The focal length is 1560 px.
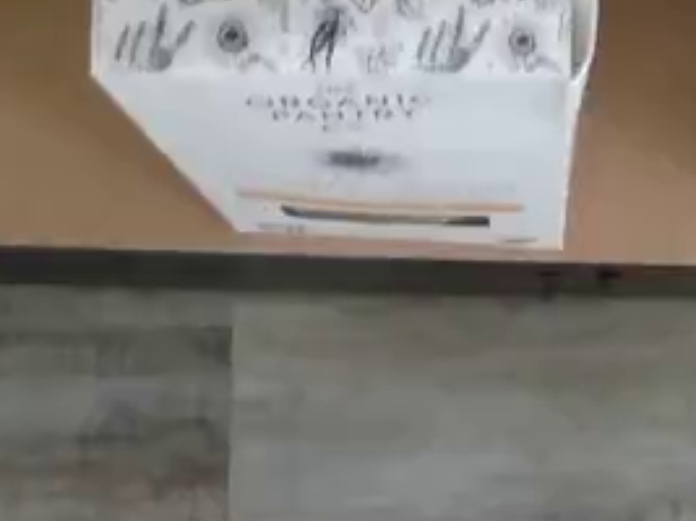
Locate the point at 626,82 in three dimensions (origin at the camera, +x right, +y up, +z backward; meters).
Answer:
(0.100, 0.064, -0.570)

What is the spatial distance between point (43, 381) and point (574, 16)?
335 mm

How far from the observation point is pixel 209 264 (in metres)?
0.65

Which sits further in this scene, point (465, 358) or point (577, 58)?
point (465, 358)

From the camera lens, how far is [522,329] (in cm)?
63.1

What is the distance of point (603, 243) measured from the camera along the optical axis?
0.56 meters

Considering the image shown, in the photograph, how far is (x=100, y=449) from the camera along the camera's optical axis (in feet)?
2.11

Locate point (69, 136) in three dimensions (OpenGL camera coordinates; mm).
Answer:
(-100, 44, -591)

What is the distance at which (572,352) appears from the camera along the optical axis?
626 mm

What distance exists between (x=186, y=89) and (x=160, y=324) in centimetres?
25.4

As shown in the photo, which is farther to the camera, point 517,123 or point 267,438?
point 267,438

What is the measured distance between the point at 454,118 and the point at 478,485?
23.8 centimetres

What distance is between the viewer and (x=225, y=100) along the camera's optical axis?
16.27 inches

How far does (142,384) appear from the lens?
25.43 inches

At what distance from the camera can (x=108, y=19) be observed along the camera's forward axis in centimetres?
40.1

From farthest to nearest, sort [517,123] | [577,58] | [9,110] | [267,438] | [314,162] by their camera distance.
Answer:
[267,438]
[9,110]
[314,162]
[517,123]
[577,58]

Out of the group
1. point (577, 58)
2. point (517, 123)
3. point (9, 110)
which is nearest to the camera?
point (577, 58)

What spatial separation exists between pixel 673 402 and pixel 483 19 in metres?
0.27

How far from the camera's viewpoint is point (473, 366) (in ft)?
2.07

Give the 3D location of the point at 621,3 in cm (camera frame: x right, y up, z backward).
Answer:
(9.9, 9.2, -57.6)

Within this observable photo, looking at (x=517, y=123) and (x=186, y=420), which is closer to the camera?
(x=517, y=123)

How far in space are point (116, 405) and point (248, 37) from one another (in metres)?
0.28

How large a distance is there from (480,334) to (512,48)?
0.852 feet
